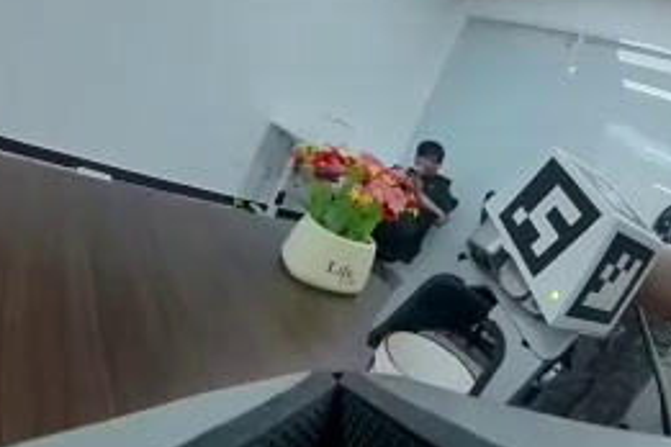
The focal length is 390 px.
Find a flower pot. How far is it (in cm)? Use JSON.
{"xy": [327, 263], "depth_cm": 48.5}
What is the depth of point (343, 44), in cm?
289.5
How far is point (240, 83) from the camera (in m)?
2.610
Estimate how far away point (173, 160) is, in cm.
257.2
